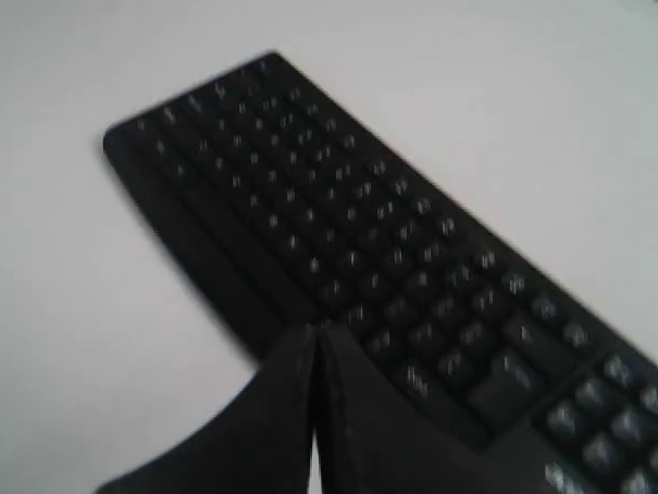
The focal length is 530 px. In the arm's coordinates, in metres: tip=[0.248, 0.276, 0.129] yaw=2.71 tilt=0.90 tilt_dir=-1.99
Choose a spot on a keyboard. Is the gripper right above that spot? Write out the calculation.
Keyboard: pixel (296, 220)
Going straight down, the gripper lands at: (306, 479)
Error right in the picture: about -0.007 m
Error up in the picture: about 0.131 m
Picture right, in the arm's axes = (cos(yaw), sin(yaw)) = (cos(2.71), sin(2.71)) = (-0.908, 0.418)
Picture up, in the arm's axes = (-sin(yaw), cos(yaw)) = (-0.418, -0.908)
Move = error right * picture right + error up * picture up = -0.007 * (-0.908, 0.418) + 0.131 * (-0.418, -0.908) = (-0.048, -0.122) m
Goal = tip + move = (0.248, 0.276) + (-0.048, -0.122) = (0.200, 0.154) m
Length of the move = sqrt((-0.048)^2 + (-0.122)^2) = 0.131 m
Lined up (within 0.02 m)? 0.131 >= 0.02, so no
